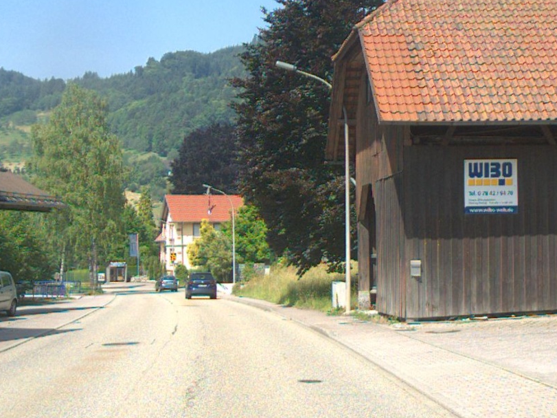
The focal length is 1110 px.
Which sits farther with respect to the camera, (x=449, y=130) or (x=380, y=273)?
(x=380, y=273)

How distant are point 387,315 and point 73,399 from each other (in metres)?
17.9

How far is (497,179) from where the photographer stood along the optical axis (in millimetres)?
27054

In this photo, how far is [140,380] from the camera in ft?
49.5

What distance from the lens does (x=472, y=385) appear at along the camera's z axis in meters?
14.3

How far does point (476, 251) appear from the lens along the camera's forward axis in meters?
27.0

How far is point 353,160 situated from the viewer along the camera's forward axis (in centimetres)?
3654

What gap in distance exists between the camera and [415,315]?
2684 cm

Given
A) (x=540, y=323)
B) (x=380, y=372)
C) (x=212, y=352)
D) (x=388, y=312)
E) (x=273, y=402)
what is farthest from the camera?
(x=388, y=312)

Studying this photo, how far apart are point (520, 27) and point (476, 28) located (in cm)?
118

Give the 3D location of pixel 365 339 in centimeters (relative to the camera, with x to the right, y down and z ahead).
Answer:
(186, 265, 2346)

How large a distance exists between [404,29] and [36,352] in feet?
41.1

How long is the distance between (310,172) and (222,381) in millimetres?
27117

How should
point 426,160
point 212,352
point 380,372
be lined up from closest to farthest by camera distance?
point 380,372 < point 212,352 < point 426,160

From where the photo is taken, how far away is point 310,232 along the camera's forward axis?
1626 inches

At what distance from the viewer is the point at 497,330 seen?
936 inches

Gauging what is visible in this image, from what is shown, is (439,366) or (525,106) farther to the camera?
(525,106)

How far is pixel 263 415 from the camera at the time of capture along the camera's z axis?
11.6 metres

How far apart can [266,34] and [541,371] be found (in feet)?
102

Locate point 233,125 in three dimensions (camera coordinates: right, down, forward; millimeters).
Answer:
(-1851, -3243, 45430)

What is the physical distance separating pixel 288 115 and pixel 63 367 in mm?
24336

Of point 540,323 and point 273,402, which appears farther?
point 540,323

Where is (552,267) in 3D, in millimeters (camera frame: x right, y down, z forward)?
(6670, 1350, 27062)
